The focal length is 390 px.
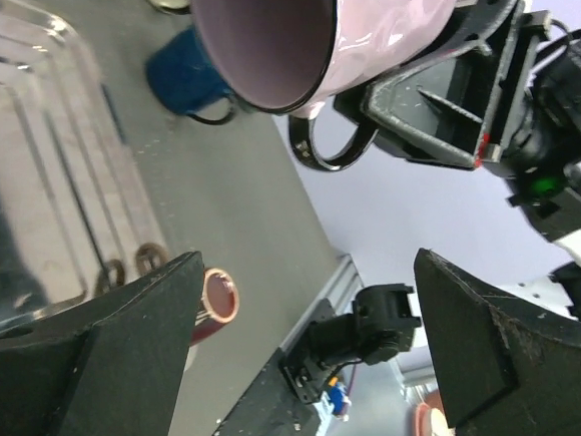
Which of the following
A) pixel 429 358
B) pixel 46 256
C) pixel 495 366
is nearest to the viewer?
pixel 495 366

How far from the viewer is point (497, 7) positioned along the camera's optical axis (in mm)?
205

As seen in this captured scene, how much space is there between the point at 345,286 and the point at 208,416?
450mm

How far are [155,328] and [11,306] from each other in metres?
0.200

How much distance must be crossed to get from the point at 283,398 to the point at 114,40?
0.447 meters

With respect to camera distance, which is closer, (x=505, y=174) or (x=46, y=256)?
(x=46, y=256)

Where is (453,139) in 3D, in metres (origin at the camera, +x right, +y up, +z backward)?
(0.091, 0.044, -0.215)

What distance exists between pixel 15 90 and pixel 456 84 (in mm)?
319

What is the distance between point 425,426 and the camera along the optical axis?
30.56 inches

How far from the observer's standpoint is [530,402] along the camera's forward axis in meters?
0.071

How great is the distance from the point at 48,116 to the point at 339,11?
297mm

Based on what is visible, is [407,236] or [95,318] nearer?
[95,318]

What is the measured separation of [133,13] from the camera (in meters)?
0.486

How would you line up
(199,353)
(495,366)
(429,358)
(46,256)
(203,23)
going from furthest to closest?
(429,358) > (199,353) > (46,256) > (203,23) > (495,366)

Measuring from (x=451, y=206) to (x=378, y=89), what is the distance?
2.100 ft

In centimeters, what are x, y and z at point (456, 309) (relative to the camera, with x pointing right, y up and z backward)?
(4.6, -2.5, -10.6)

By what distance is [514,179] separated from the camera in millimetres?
307

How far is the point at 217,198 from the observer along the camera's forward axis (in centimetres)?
49.7

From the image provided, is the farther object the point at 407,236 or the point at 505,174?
the point at 407,236

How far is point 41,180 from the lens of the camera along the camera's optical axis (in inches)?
11.71

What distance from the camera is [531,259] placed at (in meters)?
0.739

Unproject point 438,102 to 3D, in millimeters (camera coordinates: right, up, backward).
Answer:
(77, 60, -198)

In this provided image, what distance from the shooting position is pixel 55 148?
31.7 cm
